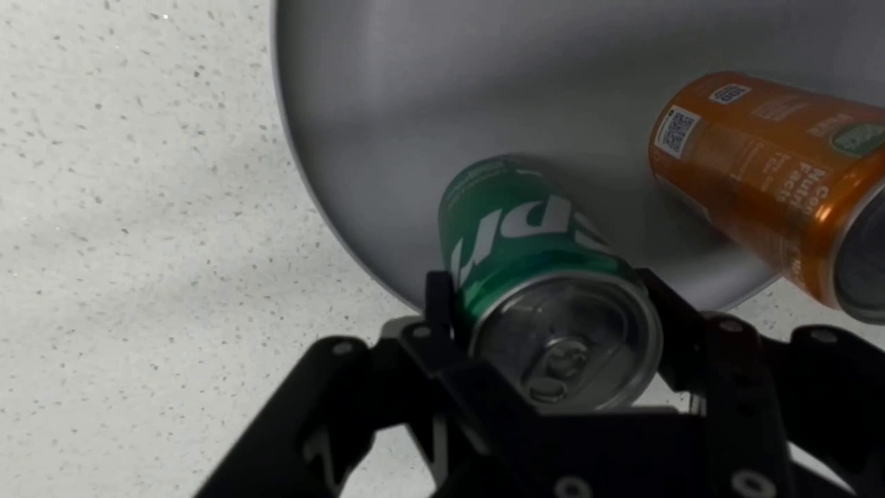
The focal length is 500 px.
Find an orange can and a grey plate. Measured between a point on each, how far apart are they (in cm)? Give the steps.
Orange can: pixel (766, 151), depth ≈ 15.6 cm
Grey plate: pixel (429, 85), depth ≈ 20.6 cm
Gap across the image ≈ 11.2 cm
Depth gap = 20.6 − 15.6 = 5.0 cm
Straight-line distance = √(gap across the image² + depth gap²) = √(11.2² + 5.0²) = 12.3 cm
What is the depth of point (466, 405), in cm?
8.7
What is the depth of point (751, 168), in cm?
15.9
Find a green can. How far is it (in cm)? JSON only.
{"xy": [557, 315], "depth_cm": 13.8}
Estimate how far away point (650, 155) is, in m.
0.221
